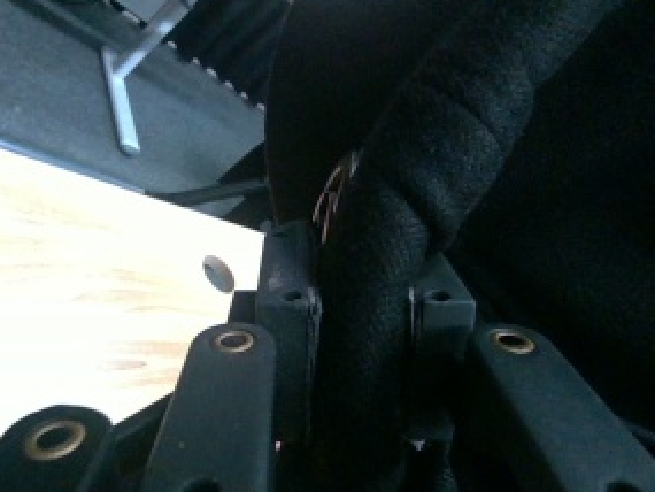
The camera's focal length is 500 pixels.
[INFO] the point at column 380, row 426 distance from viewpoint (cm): 7.8
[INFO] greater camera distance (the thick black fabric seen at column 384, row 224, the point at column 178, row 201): point at column 178, row 201
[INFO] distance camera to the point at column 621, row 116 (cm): 11.4
